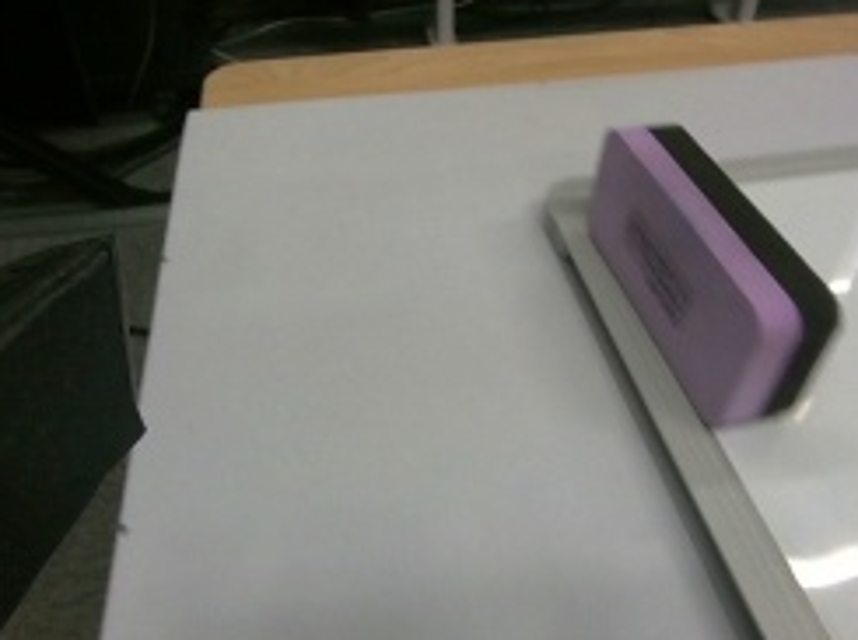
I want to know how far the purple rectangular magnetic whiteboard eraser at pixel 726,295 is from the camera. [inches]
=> 8.8 in
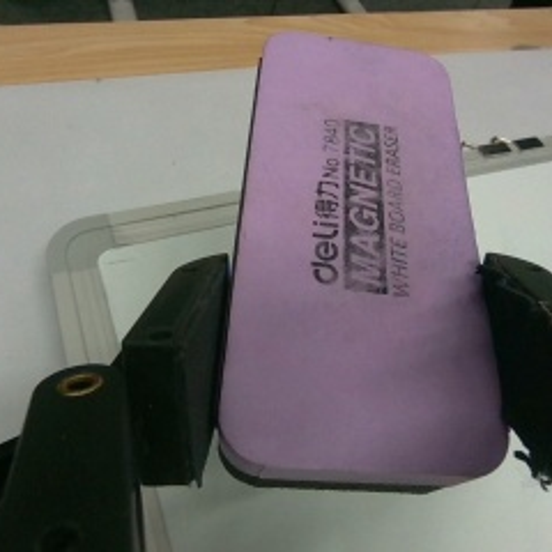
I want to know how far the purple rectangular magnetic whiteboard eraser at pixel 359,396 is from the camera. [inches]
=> 3.4 in
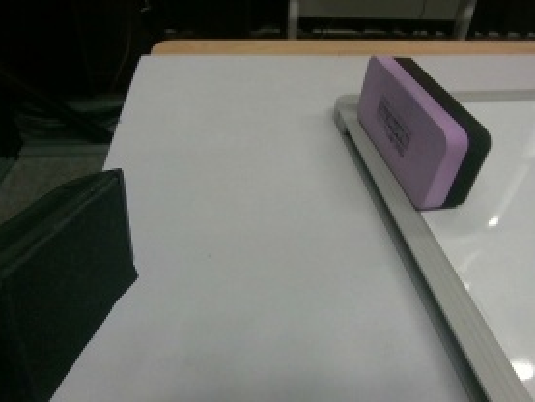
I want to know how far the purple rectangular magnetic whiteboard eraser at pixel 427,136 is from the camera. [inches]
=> 8.9 in
